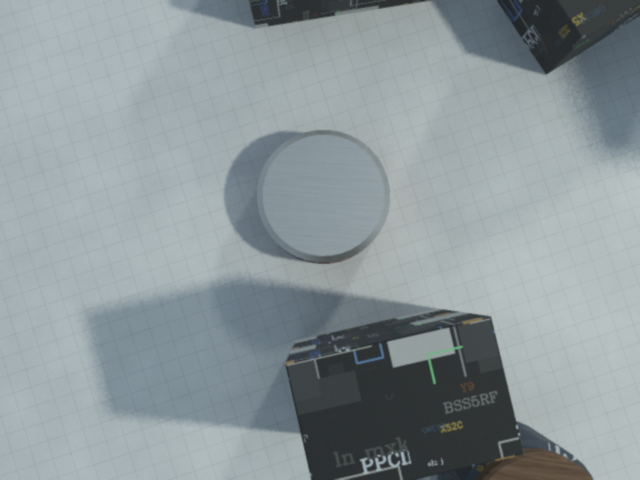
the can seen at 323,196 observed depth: 20.0 inches
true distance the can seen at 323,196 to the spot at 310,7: 5.0 inches
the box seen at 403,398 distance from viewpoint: 14.4 inches
